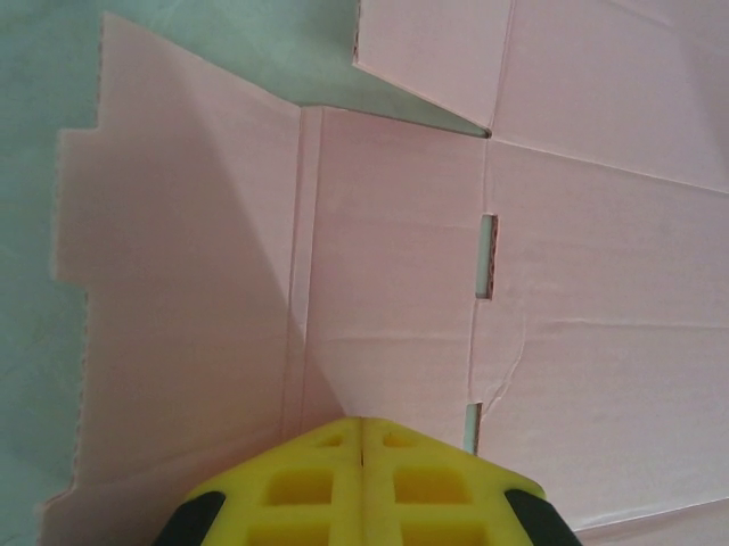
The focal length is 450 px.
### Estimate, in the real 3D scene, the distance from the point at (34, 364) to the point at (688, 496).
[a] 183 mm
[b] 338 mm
a

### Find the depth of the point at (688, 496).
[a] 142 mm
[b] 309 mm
a

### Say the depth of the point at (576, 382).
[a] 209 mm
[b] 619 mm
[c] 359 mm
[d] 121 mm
d

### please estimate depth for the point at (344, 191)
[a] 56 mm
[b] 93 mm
b

